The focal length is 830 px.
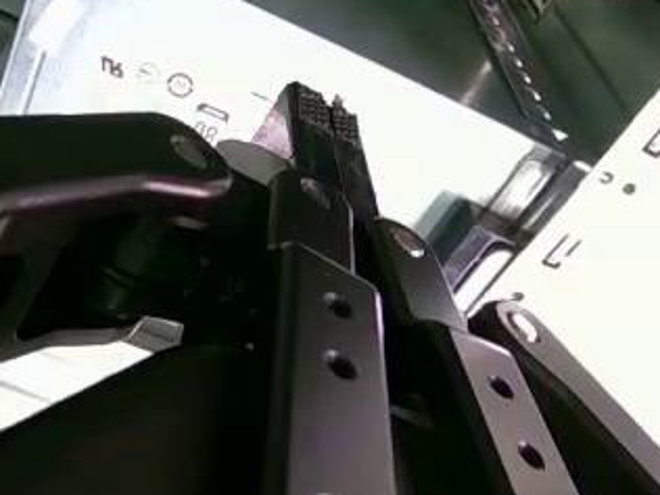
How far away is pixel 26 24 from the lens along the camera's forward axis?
0.19 m

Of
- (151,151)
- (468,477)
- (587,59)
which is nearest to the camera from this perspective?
(468,477)

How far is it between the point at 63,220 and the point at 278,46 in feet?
0.38

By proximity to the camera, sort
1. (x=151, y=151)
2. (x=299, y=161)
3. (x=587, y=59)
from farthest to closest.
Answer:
(x=587, y=59) > (x=299, y=161) > (x=151, y=151)

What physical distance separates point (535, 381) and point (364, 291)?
3.3 centimetres

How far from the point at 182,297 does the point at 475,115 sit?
11.9 centimetres

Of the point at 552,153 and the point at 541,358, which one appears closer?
the point at 541,358

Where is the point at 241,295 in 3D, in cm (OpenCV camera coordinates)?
(-1.3, 0.7, 11.6)

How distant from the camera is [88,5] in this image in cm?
19.3

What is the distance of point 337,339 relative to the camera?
0.09m

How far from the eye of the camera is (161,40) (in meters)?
0.20

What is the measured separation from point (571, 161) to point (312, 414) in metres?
0.16

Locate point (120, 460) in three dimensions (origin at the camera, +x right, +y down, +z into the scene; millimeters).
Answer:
(-19, 19, 73)

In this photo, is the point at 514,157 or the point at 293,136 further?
the point at 514,157

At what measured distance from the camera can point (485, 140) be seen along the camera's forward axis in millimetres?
219

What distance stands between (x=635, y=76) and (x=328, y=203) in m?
0.14

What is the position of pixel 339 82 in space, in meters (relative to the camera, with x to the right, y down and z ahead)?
(0.002, -0.040, 0.208)

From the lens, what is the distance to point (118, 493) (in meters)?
0.07

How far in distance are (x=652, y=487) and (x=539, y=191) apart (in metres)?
0.13

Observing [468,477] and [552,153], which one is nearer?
[468,477]

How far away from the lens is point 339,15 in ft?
0.72

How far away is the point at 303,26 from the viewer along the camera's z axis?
7.95 inches

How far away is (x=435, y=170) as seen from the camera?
0.732ft
